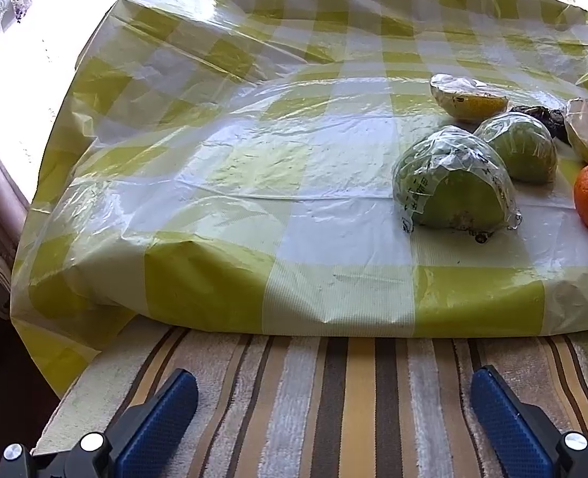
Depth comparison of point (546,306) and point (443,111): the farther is point (443,111).
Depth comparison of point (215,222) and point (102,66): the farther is point (102,66).
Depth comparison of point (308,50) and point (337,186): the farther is point (308,50).
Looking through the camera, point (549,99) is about 10.7 inches away.
